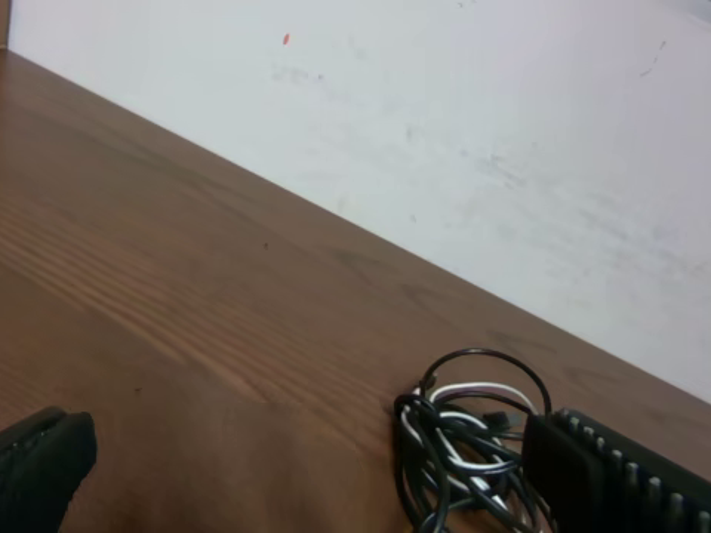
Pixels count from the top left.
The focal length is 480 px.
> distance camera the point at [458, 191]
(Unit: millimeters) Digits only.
564
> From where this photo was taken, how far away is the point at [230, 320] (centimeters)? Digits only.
36.0
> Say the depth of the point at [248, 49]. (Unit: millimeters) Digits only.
527
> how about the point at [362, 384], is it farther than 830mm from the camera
No.
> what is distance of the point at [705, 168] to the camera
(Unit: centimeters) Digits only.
52.3
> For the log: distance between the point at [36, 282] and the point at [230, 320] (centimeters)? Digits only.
13.5
